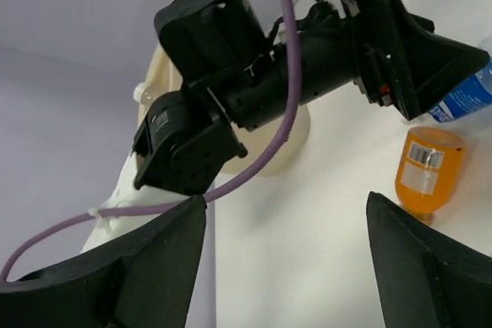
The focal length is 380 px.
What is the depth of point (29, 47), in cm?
92.8
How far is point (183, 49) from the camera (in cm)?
26.5
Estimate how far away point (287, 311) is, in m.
0.670
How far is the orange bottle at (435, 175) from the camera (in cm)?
39.3
